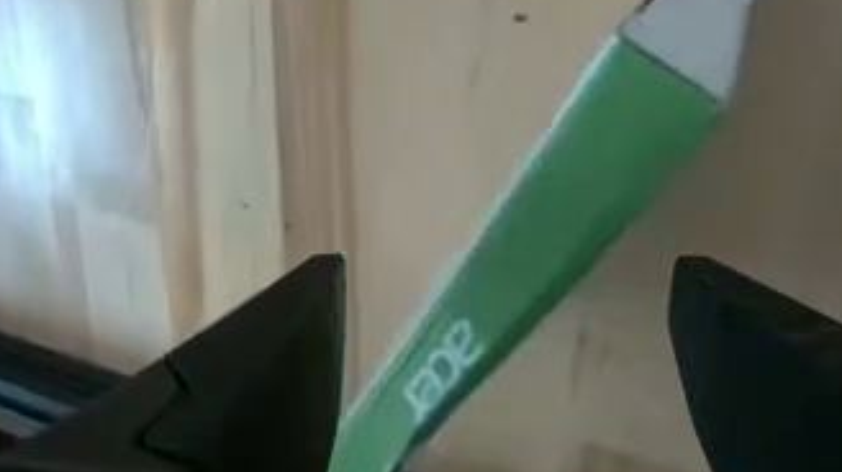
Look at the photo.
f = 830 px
<question>From the jaws, how far left or right is the green stick? In mm, please. Answer in JSON. Use signs: + is left.</question>
<answer>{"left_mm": -3}</answer>
<question>Could you estimate how far the green stick is from the camera? In mm, please. Answer in JSON.</question>
<answer>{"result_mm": 109}</answer>
